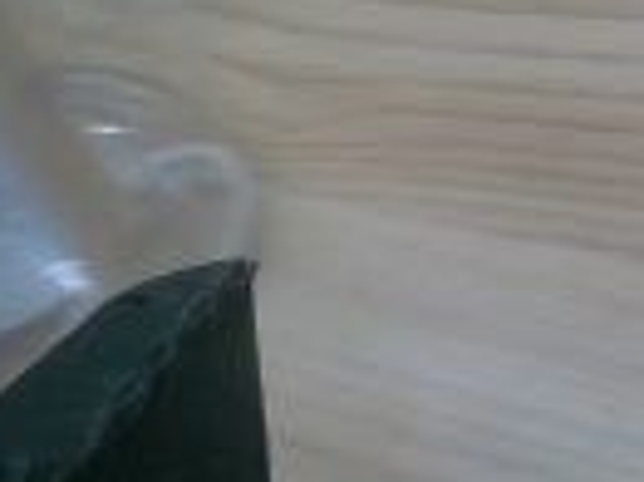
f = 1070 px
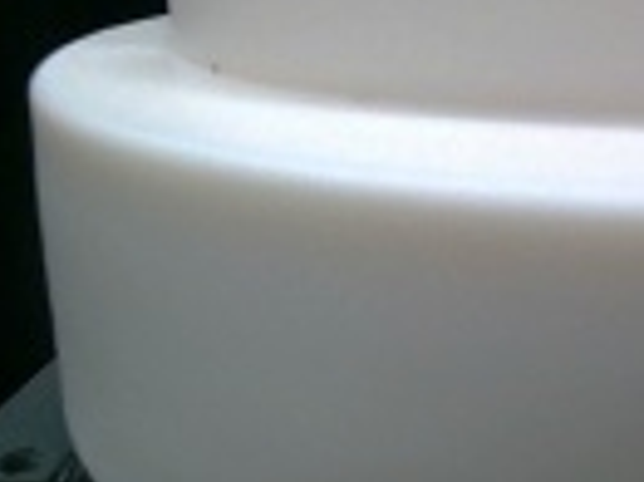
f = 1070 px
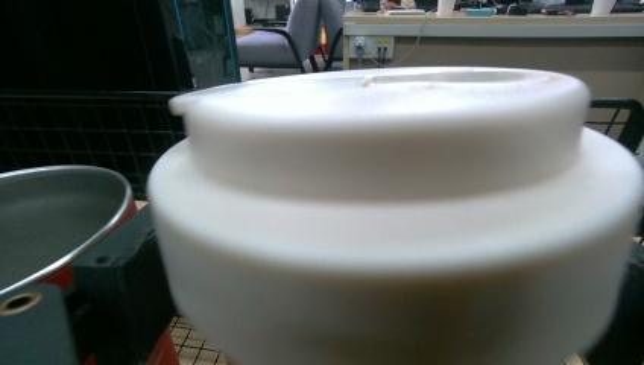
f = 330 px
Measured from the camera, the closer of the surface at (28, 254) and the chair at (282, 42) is the surface at (28, 254).
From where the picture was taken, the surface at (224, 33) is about 162 cm away.
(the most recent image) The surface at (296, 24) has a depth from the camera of 302 cm.
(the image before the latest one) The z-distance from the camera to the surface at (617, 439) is 4 cm.
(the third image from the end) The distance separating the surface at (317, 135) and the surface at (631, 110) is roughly 5 cm.
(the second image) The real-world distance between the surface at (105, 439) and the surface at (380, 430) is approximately 2 cm.
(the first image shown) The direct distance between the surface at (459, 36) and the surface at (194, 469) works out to 10 cm.
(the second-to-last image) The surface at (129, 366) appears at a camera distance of 6 cm.
